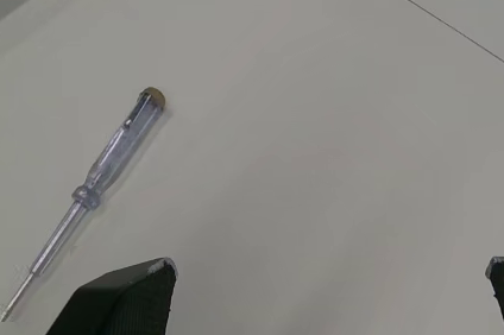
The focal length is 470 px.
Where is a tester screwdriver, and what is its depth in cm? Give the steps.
Position in the image: (83, 198)
Edge pixels: (5, 319), (160, 91)
Apparent size = √((160 - 5)² + (319 - 91)²) = 276 px
Physical size ≈ 12.9 cm
Distance = focal length · physical size / apparent size = 470 · 12.9 / 276 = 22.0 cm
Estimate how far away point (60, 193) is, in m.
0.224
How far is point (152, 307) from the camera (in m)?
0.088
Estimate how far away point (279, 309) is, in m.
0.220
